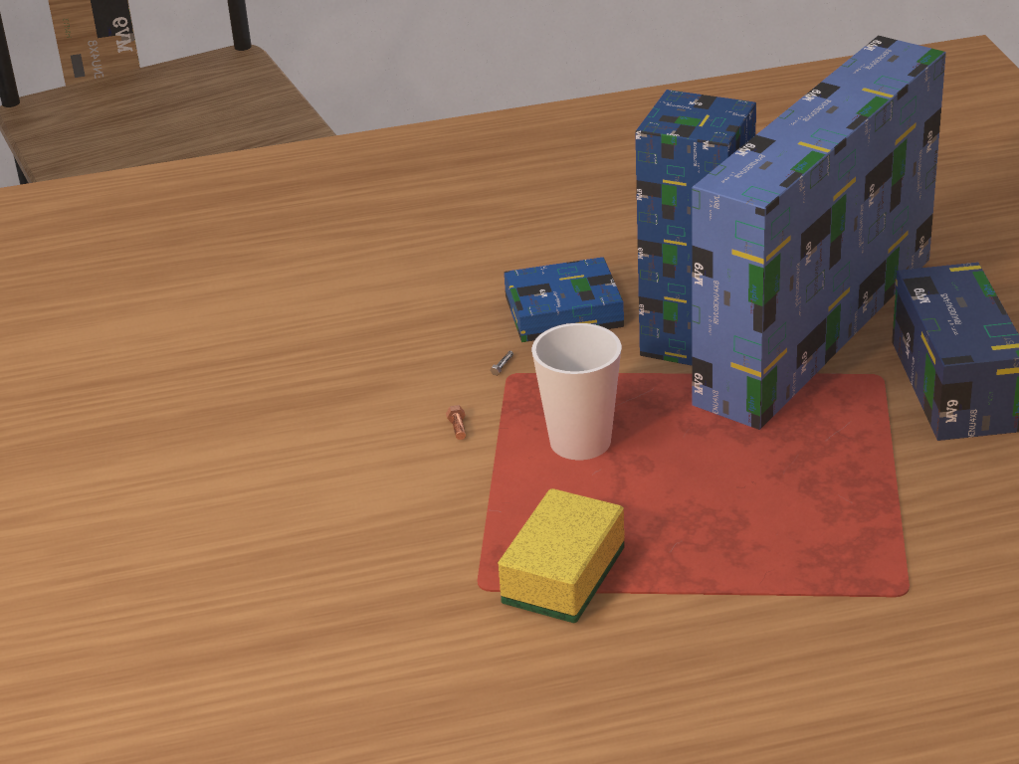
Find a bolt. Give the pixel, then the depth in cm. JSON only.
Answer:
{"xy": [457, 420], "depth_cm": 151.9}

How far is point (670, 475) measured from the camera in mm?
1463

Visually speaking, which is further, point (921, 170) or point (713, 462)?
point (921, 170)

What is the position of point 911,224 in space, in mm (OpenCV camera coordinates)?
(327, -129, 1621)

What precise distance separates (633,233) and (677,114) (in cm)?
26.6

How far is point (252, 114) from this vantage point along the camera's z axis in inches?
118.79

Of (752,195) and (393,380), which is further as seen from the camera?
(393,380)

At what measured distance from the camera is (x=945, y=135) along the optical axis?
185.7 cm

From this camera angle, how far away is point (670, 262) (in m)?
1.528

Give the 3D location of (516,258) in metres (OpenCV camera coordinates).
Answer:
(0.006, -0.107, 1.723)

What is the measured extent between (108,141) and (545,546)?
5.917 ft

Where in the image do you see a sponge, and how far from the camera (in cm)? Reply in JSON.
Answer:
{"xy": [561, 555], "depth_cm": 133.8}

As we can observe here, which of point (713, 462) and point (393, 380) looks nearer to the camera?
point (713, 462)

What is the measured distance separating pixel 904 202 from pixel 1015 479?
0.885ft

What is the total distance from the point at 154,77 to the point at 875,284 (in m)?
1.808

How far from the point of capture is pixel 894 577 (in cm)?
135.8

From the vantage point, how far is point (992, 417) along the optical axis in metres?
1.473

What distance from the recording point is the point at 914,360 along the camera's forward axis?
1525 millimetres

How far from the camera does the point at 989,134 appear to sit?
185.4 cm
